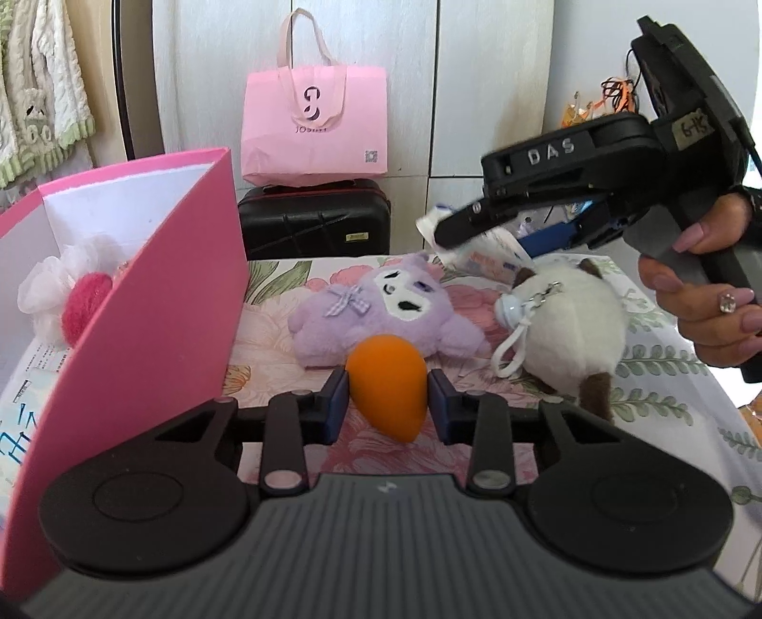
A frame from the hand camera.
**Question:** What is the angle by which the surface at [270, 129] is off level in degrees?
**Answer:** Around 63°

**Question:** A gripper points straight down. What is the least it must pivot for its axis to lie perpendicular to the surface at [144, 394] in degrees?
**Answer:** Around 89°

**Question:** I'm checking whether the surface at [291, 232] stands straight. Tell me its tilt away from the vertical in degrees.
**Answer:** Around 7°

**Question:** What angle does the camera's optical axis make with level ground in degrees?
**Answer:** Around 40°

